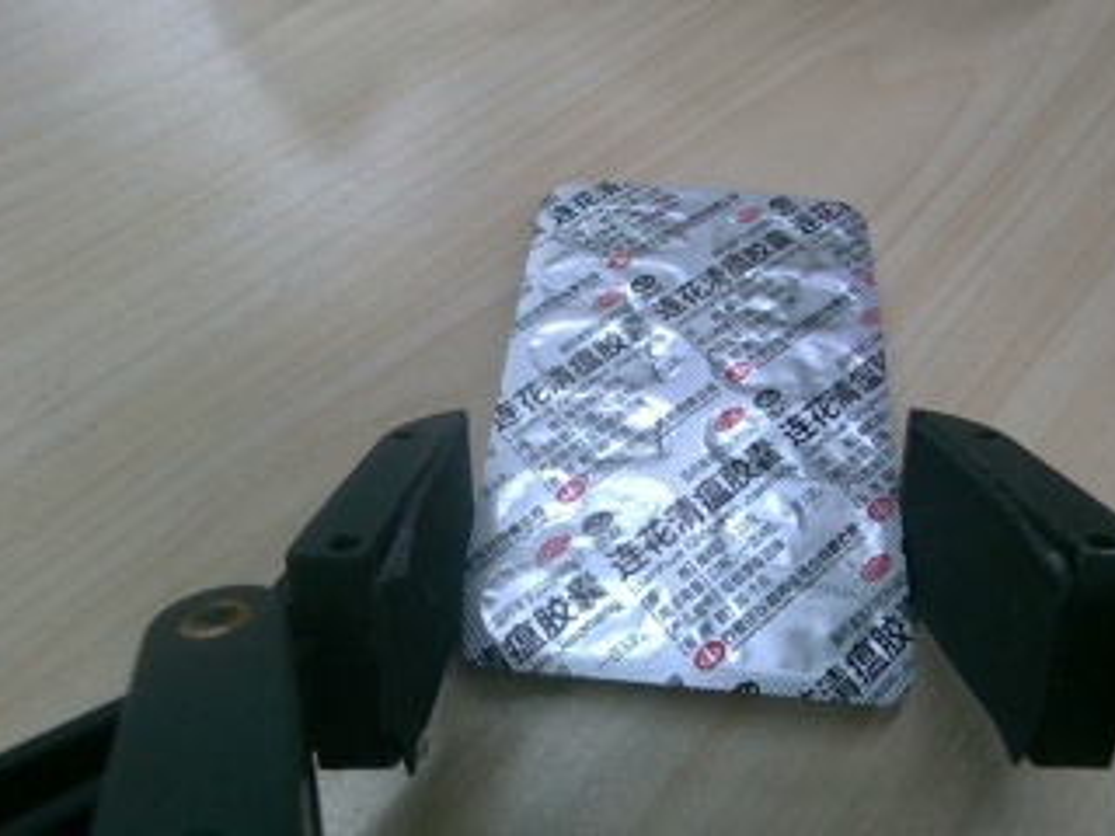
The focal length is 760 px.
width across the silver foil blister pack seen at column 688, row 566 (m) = 0.05
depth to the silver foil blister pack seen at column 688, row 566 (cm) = 9
